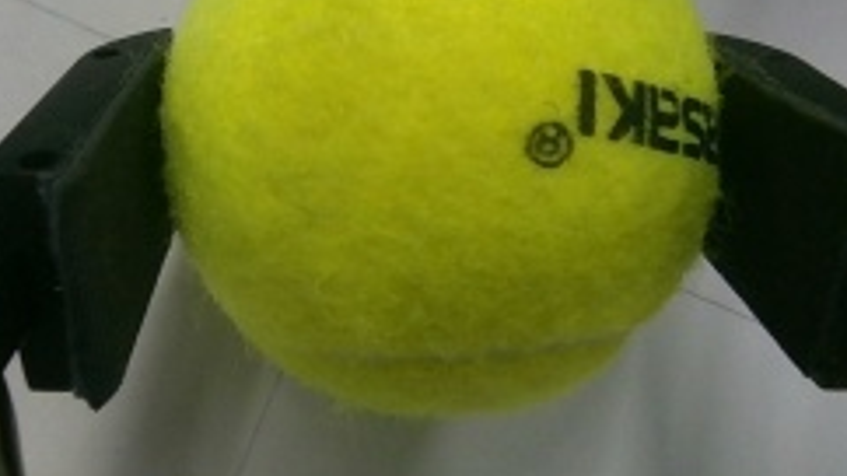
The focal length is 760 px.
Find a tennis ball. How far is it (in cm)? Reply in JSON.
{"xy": [439, 117], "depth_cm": 6.2}
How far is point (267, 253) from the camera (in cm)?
6.8
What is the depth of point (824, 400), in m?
0.13
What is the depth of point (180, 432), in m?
0.11
